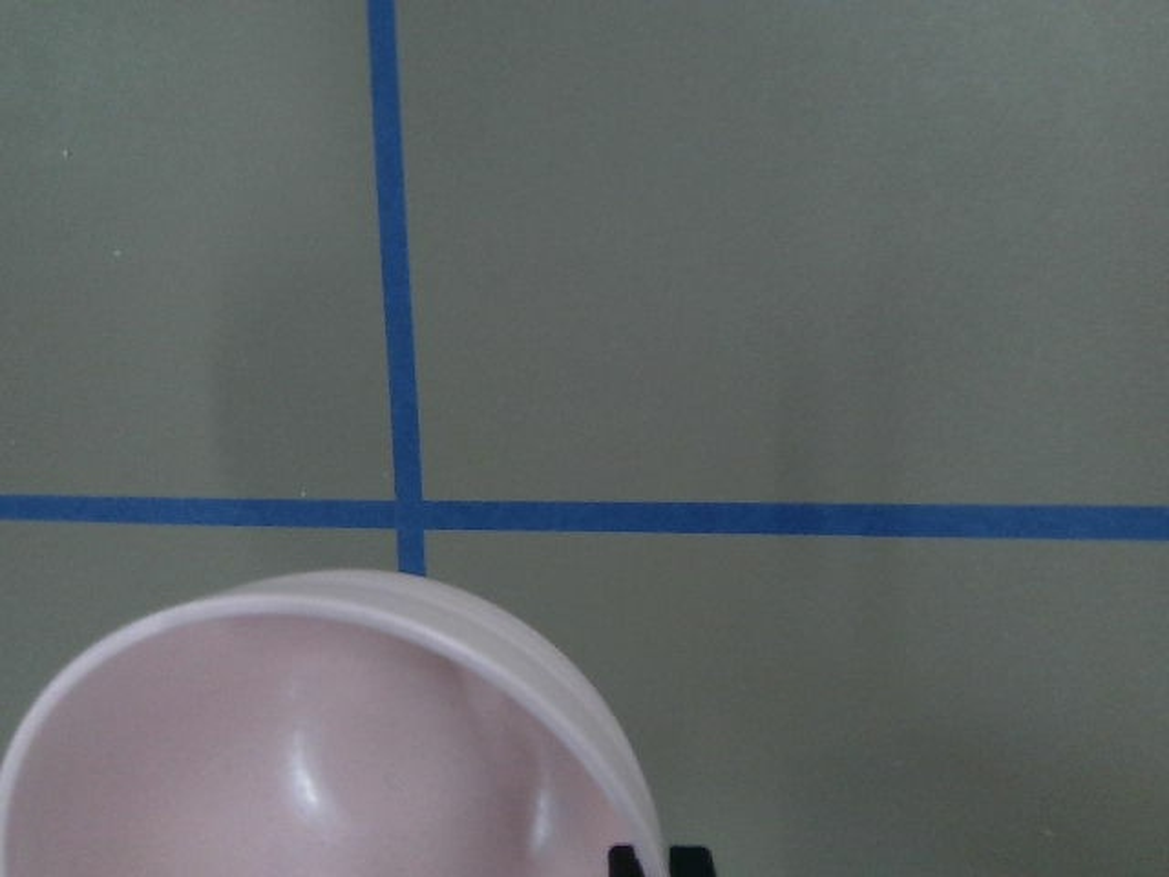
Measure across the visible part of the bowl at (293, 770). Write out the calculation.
True size: about 12.0 cm
Edges: (22, 723), (618, 723)
Apparent size = 618 - 22 = 596 px
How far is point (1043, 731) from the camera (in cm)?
24.8
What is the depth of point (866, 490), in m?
0.26
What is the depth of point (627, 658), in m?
0.27
